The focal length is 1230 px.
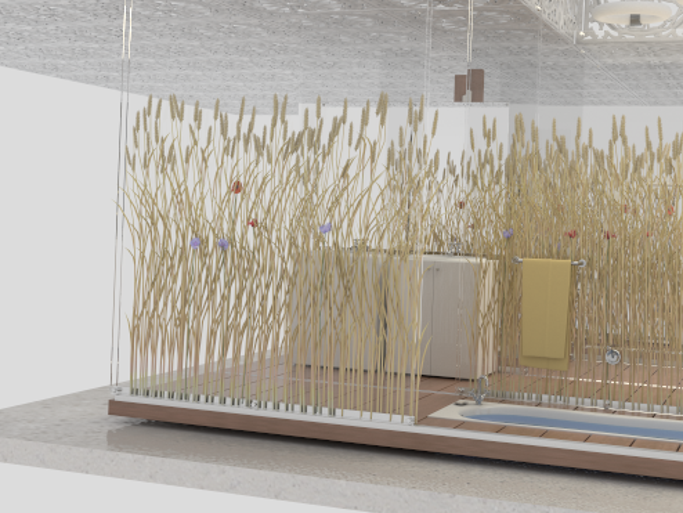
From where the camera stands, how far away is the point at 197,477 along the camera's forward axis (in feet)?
19.9

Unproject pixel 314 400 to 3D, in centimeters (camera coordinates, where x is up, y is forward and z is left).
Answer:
(-76, 657, 15)

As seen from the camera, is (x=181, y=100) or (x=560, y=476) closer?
(x=560, y=476)

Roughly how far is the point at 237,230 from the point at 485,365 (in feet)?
6.06

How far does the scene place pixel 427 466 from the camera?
20.4 ft

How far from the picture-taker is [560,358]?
23.9ft

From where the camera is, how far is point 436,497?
5.65 metres

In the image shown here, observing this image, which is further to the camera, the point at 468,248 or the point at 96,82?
the point at 96,82

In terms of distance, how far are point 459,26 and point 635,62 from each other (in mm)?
1920

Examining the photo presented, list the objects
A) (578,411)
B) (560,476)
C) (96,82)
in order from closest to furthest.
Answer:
(560,476)
(578,411)
(96,82)

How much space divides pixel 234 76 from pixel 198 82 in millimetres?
222

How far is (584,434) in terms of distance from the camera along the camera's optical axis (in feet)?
20.9

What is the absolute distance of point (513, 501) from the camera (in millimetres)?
5543

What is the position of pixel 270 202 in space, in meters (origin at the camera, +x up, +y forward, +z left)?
(0.29, 6.64, 0.39)

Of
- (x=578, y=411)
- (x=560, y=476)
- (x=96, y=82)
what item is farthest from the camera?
(x=96, y=82)

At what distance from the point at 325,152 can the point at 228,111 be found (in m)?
0.62

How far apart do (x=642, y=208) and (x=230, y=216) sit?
240 centimetres

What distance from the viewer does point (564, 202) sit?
7.34 m

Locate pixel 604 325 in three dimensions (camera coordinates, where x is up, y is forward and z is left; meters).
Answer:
(-0.40, 7.28, -1.54)

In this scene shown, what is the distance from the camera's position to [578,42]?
7297 millimetres

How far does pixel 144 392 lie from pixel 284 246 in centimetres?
119

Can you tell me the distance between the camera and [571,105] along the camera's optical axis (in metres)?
7.32

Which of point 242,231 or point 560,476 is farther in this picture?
point 242,231
